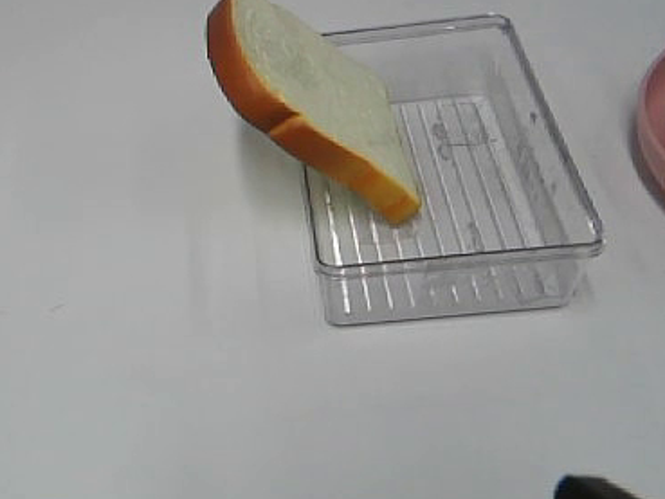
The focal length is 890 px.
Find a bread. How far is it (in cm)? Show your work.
Location: (291, 83)
Edge pixels: (207, 23), (413, 172)
Apparent size = sqrt((413 - 207)^2 + (172 - 23)^2) = 254 px
Actual size ≈ 13.7 cm
Depth = focal length * actual size / apparent size = 890 * 13.7 / 254 = 48.0 cm
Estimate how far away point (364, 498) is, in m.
0.385
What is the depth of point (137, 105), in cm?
57.7
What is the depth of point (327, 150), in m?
0.445
